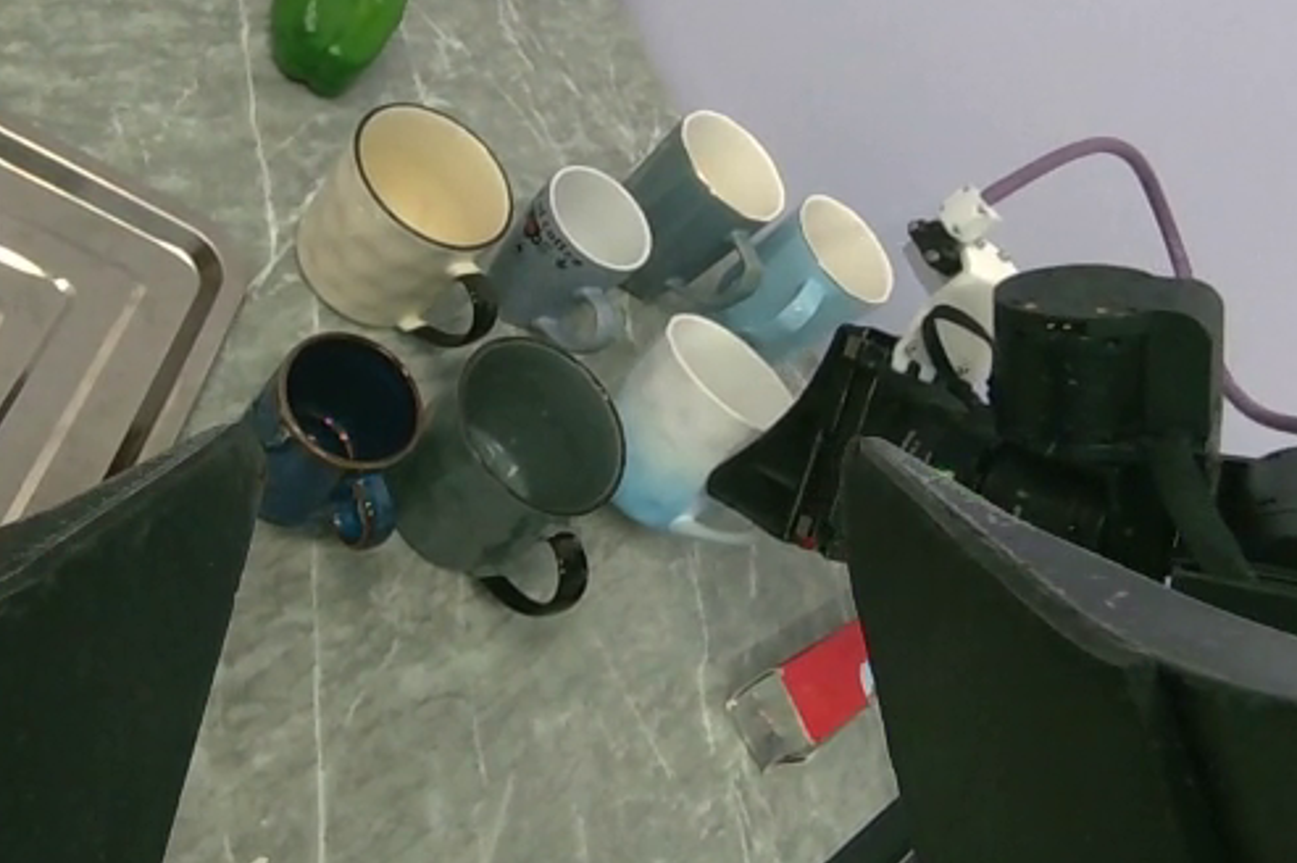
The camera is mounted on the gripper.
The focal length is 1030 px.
Q1. A speaker who always confuses left and right asks for 'the left one' of the light blue mug seen at column 830, row 274 and the dark blue mug seen at column 338, row 417 in this picture. Which do they actually want, the light blue mug seen at column 830, row 274 or the dark blue mug seen at column 338, row 417?
A1. The light blue mug

Q2. If the picture were gradually cropped from its right side, which of the dark blue mug seen at column 338, row 417 or the light blue mug seen at column 830, row 274 would survive longer?
A2. The dark blue mug

